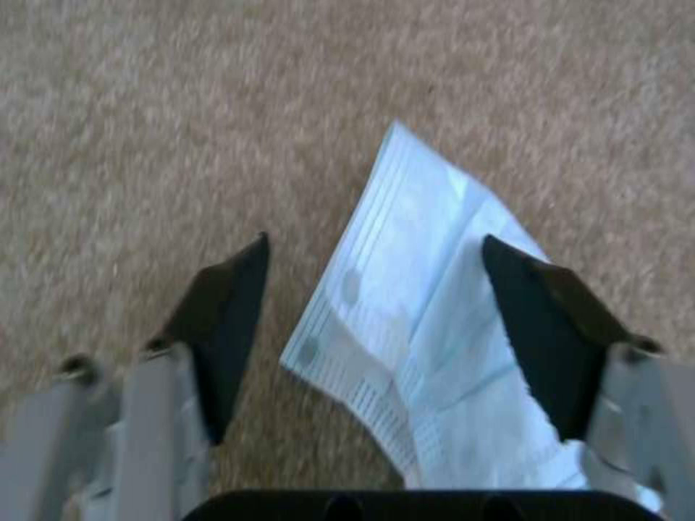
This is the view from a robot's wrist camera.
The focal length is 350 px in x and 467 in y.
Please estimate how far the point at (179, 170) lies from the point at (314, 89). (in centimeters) 6.8 cm
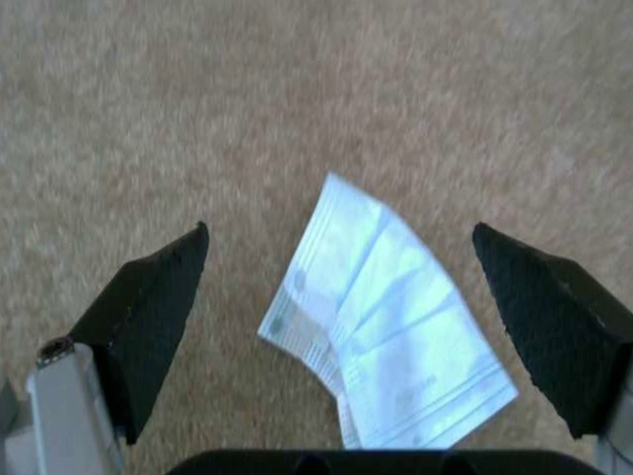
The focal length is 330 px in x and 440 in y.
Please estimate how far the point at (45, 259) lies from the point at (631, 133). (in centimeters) 41.0 cm
